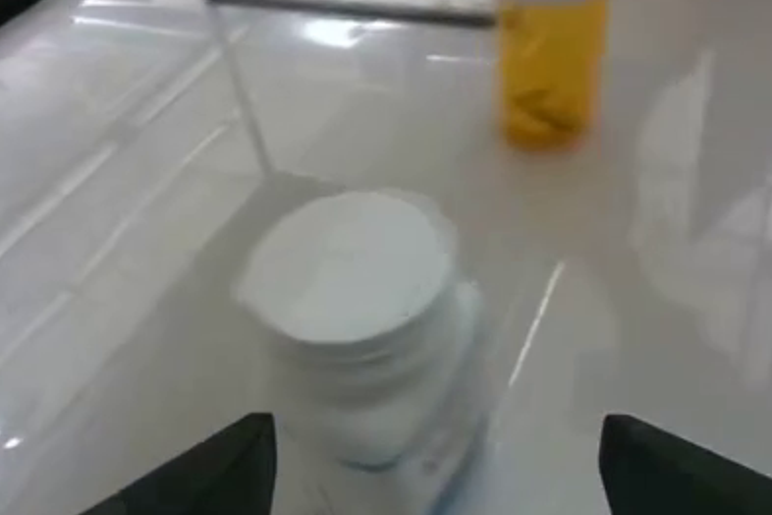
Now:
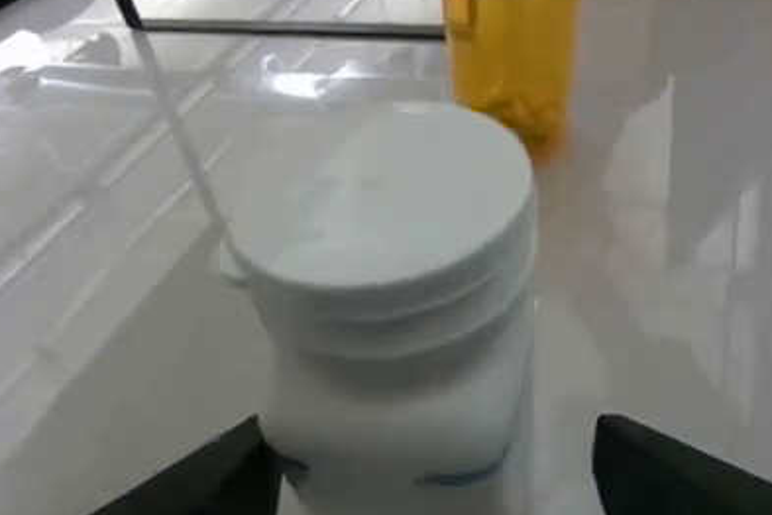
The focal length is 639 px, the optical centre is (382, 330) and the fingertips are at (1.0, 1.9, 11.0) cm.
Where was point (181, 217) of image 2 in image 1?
[212, 165]
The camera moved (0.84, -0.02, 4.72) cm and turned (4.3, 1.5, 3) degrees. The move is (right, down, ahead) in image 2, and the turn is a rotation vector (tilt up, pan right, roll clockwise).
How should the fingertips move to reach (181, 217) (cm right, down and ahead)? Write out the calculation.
In image 1: (212, 165)
Lens distortion: small
Without the rotation = (212, 165) rotated by (-4.3, -1.5, -3) degrees = (190, 224)
Parallax in x = 190 - 181 = 9 px, too small to triangulate
Estimated depth ~ 23.3 cm
Right of the camera = (x - centre x) * depth / focal length = (181 - 382) * 23.3 / 639 = -7.3 cm
Down from the camera = (y - centre y) * depth / focal length = (217 - 330) * 23.3 / 639 = -4.1 cm
From the fingertips = (right, down, depth) - fingertips = (-7.3, -4.1, 23.3) - (1.0, 1.9, 11.0) = (-8.3, -6.0, 12.3) cm
If I closed now, would that point be between the fingertips? no
